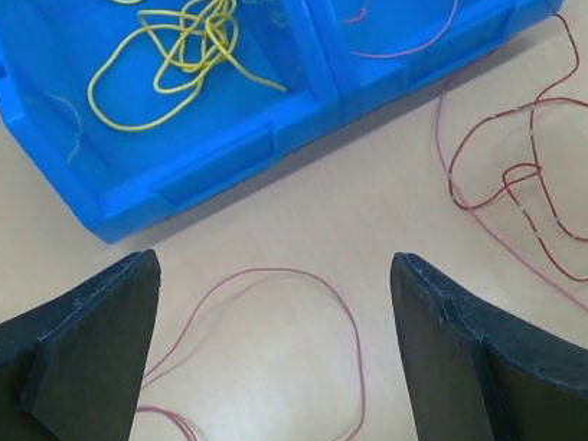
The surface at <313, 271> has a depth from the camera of 33 cm.
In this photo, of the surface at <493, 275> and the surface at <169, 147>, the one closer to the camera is the surface at <493, 275>.
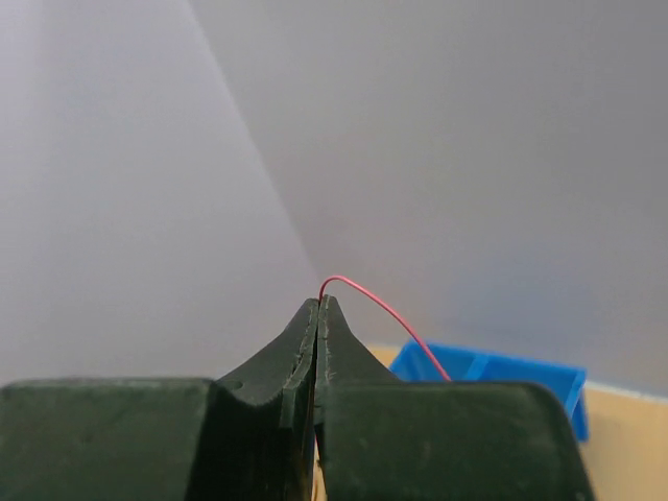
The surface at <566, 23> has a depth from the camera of 43 cm.
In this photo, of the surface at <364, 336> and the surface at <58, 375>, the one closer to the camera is the surface at <58, 375>.
